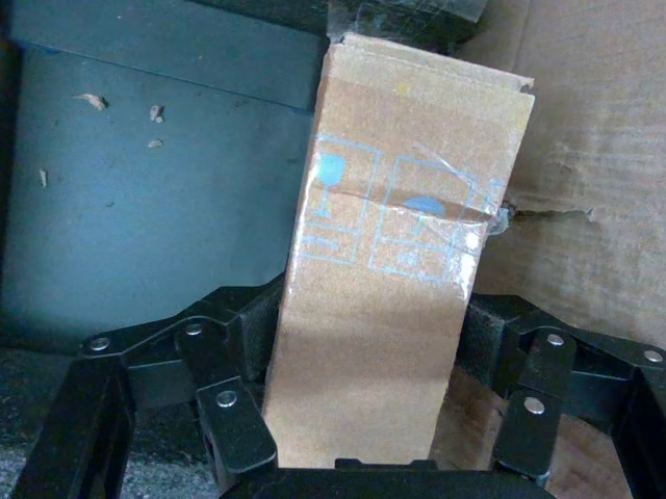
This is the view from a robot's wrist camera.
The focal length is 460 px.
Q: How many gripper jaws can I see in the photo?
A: There are two gripper jaws, one on each side.
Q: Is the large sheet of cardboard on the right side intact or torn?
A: It is torn, with a ragged slit in it.
Q: Tell me if the spot at pixel 366,342 is beyond 0.06 meters from the camera.
A: yes
Q: Quick sanity check: the box at 393,270 more than 0.06 meters out from the camera?
A: yes
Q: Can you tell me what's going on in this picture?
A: A black two-jawed gripper is around a long brown cardboard box with pale blue printed symbols, with a dark teal surface on the left and more cardboard on the right.
